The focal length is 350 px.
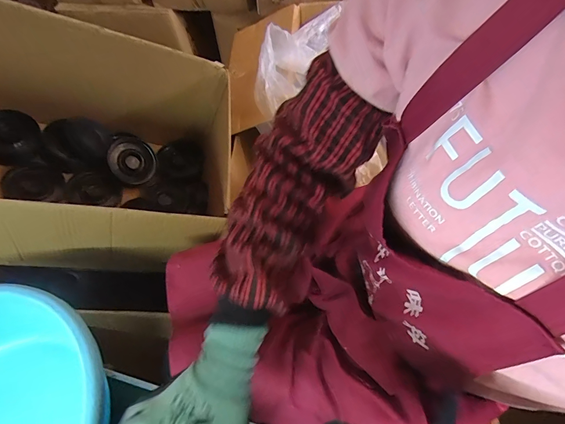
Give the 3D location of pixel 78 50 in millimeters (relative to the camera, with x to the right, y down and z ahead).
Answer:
(-446, -353, 754)

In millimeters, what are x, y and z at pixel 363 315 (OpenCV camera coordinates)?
(107, 137, 456)

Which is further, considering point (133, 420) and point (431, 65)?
point (133, 420)

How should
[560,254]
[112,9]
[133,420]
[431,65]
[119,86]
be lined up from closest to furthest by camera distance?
[560,254] → [431,65] → [133,420] → [119,86] → [112,9]

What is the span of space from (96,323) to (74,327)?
0.23 metres

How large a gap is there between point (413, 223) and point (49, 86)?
1.01m

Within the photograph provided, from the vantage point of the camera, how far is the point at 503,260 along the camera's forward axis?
0.21 metres

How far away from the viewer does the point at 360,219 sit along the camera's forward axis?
1.887 feet

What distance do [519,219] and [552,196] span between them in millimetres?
24

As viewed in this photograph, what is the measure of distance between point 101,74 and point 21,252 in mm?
470

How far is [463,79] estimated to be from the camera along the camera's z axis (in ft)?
0.72

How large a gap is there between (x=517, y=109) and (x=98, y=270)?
0.86 meters

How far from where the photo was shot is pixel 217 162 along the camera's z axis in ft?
3.32

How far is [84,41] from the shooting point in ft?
2.36

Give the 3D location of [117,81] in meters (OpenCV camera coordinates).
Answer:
(-0.415, -0.330, 0.869)

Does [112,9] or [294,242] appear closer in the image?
[294,242]

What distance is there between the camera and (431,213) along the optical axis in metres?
0.24

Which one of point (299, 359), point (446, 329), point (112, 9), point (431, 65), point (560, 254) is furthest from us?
point (112, 9)

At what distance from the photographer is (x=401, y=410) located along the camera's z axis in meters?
0.43

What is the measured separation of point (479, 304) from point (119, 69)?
88.3 centimetres

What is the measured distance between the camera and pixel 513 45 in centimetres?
19.0

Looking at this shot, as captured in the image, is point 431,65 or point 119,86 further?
point 119,86

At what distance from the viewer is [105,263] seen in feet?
2.61
